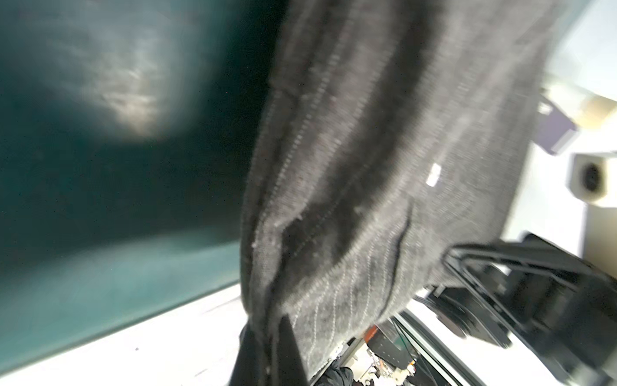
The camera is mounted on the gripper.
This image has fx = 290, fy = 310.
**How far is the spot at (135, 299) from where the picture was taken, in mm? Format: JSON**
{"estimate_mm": 102}

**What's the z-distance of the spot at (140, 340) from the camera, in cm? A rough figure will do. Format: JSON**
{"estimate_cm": 12}

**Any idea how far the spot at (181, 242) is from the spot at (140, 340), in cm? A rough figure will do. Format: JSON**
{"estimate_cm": 5}

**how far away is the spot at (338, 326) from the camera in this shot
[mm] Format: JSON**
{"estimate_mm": 162}

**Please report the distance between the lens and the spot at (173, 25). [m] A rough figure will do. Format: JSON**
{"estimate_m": 0.06}

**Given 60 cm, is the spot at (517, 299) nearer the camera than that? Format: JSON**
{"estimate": true}

